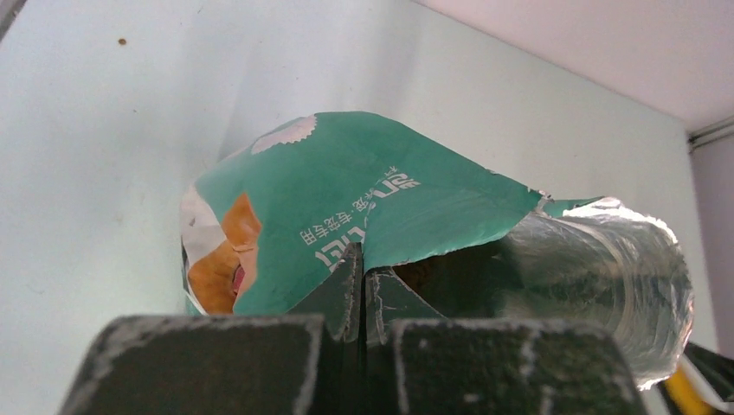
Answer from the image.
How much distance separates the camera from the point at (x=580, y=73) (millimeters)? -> Its depth is about 723 mm.
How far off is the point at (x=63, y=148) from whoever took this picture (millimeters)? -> Its depth is about 395 mm.
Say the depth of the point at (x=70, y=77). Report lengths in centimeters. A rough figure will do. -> 42 cm, roughly.
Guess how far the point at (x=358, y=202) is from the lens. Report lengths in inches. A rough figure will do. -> Approximately 6 in.
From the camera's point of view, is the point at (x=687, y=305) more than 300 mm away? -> no
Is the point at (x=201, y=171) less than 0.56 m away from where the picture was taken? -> yes
